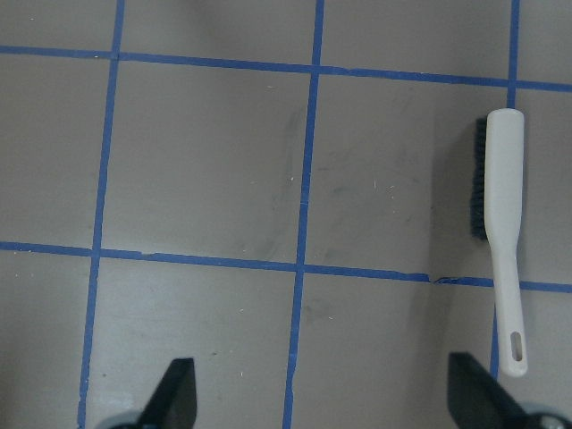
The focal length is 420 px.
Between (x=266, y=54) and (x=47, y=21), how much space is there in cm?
26.9

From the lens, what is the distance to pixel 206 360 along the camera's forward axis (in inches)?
19.28

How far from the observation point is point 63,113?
0.497m

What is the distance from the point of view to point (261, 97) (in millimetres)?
495

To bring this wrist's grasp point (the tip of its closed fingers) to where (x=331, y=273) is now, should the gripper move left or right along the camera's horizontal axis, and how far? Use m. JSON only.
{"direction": "right", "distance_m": 0.040}

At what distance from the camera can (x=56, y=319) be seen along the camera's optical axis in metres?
0.493

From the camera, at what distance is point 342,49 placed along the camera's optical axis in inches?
19.46

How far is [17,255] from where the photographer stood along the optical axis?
495 mm

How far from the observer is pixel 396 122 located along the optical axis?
0.492 m

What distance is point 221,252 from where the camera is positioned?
492 millimetres

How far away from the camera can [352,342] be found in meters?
0.488

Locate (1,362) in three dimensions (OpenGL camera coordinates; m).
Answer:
(-0.342, -0.175, -0.493)

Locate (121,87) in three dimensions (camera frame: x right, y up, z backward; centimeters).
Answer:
(-19.8, 15.4, -49.7)

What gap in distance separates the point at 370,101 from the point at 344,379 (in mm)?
330

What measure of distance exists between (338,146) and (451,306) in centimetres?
23.1

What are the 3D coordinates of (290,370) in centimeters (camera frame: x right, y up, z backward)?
(0.3, -18.2, -48.8)

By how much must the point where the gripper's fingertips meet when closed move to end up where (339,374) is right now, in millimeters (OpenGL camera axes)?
(49, -128, -327)

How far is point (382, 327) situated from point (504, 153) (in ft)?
0.782

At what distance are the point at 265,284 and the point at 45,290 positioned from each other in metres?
0.264

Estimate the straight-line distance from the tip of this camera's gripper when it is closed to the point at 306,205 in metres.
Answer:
0.339

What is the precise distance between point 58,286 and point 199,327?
176 mm

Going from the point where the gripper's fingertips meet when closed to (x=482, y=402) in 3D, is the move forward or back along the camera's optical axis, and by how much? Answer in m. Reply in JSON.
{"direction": "back", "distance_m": 0.041}
